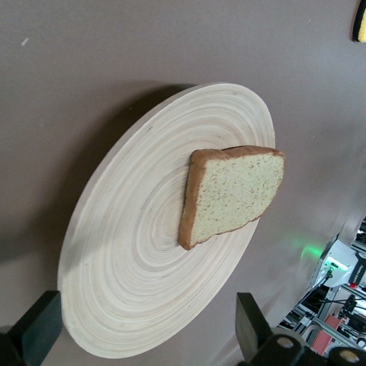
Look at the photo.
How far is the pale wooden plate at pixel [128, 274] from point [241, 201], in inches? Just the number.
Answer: 6.1
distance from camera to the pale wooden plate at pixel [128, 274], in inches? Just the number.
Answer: 11.4
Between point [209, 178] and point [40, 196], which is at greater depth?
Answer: point [209, 178]
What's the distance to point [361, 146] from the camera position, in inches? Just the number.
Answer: 38.3
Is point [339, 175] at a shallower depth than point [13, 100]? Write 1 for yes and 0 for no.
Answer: 0
